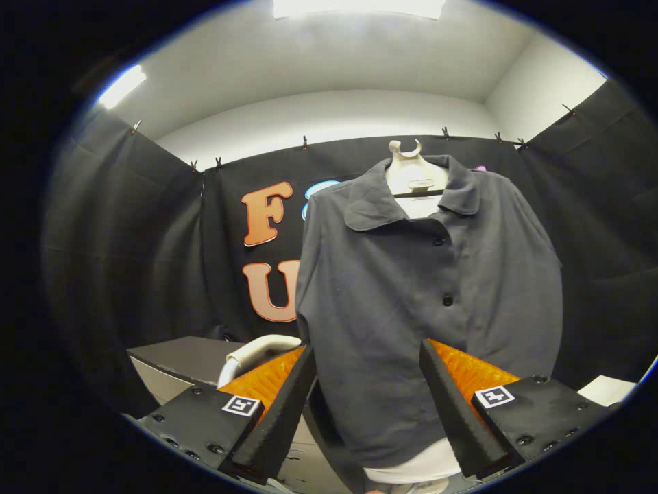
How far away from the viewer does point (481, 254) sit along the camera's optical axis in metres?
0.287

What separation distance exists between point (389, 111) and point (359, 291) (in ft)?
6.435

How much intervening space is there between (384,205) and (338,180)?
0.855 meters

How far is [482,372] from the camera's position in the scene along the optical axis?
7.7 centimetres

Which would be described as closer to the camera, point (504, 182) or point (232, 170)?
point (504, 182)

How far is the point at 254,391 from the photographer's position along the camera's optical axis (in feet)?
0.272

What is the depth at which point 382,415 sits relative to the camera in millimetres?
242

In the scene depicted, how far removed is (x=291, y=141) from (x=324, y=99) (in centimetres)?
72.8

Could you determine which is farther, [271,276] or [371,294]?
[271,276]

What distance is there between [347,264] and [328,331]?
0.117 metres

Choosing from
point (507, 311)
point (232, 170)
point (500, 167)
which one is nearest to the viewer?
point (507, 311)

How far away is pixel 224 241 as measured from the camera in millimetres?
1179

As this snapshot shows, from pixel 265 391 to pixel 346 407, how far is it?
25.8 cm

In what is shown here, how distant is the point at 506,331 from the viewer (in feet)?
0.790

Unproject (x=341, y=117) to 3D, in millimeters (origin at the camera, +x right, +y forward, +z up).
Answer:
(61, 1575, 1231)

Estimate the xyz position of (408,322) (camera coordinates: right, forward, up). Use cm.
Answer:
(11.0, 28.8, -12.3)

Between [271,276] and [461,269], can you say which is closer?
[461,269]

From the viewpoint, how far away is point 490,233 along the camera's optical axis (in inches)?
11.55

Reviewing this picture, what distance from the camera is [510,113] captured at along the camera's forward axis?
46.68 inches

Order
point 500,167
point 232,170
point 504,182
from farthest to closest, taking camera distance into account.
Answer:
point 232,170 → point 500,167 → point 504,182

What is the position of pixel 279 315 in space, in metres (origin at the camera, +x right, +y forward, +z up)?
(-0.256, 1.052, -0.386)

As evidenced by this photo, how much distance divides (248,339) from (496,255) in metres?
1.222

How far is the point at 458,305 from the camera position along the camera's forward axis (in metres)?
0.269
